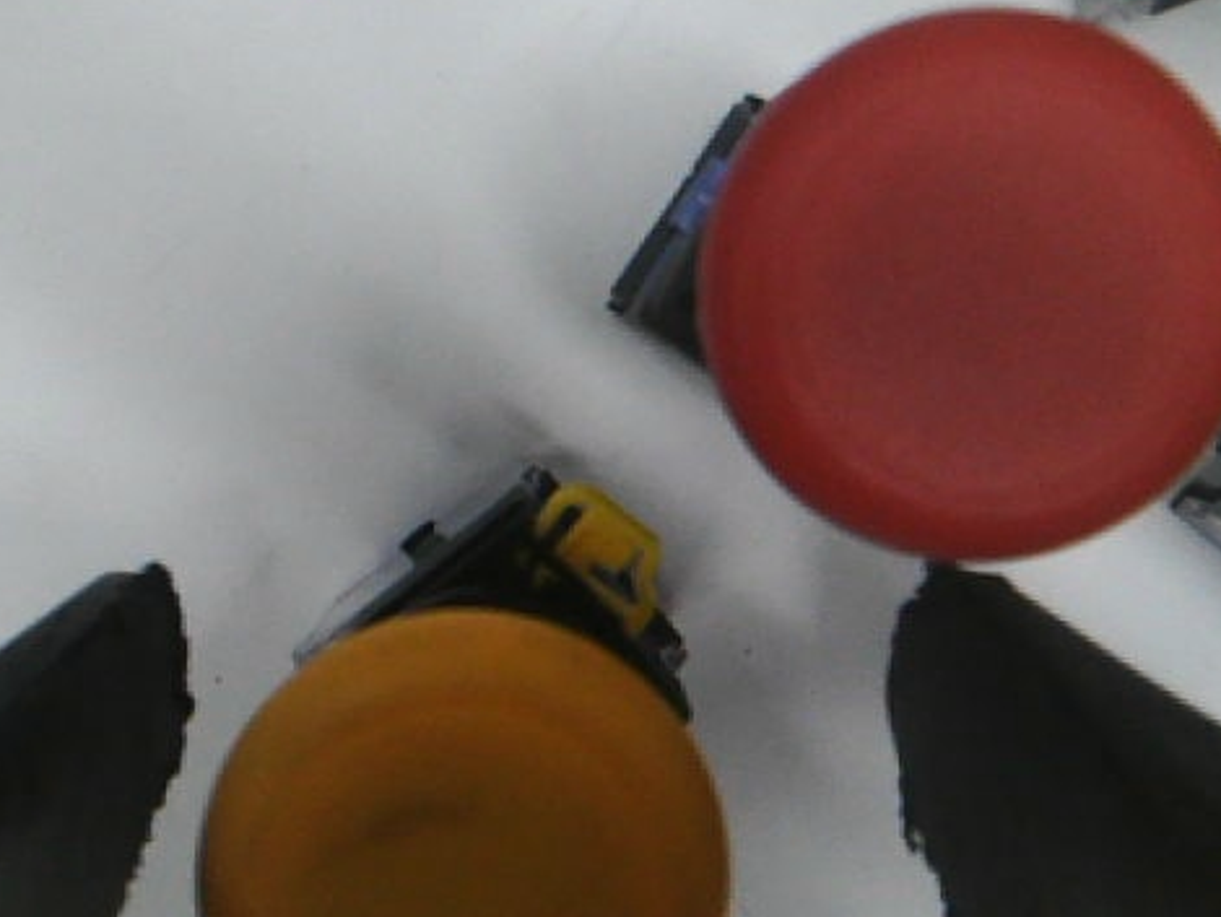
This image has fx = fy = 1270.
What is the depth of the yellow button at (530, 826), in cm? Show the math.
Physical size ≈ 3.7 cm
Edges: (206, 826), (723, 826)
Size in pixels = 723 - 206 = 517 px
Distance from the camera = focal length × physical size / size in pixels = 1270 × 3.7 / 517 = 9.1 cm
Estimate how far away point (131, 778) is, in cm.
11.1
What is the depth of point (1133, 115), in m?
0.087
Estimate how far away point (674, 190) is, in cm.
16.1
